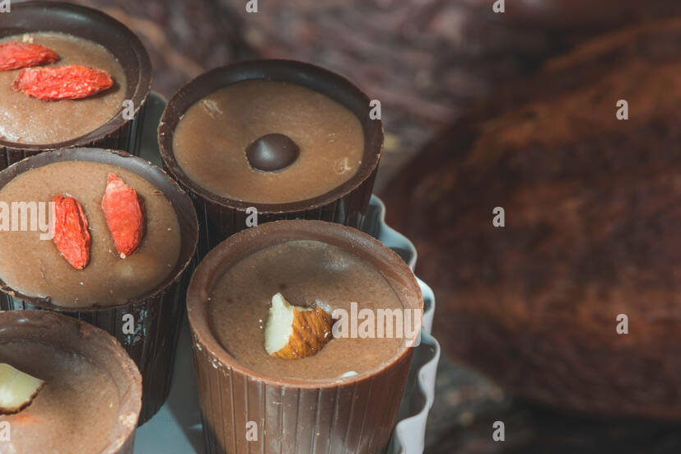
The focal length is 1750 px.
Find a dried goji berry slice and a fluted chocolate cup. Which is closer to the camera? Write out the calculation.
Dried goji berry slice: at (62, 82), depth ~ 25.8 cm
Fluted chocolate cup: at (294, 409), depth ~ 23.1 cm
Depths: 23.1 < 25.8
Closer to the camera: fluted chocolate cup
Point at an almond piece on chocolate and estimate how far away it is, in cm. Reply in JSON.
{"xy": [295, 329], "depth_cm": 23.6}
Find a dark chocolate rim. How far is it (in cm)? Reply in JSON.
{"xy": [5, 331], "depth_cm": 23.3}
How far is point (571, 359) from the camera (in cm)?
31.3
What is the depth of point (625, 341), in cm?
30.6
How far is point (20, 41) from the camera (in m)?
0.265
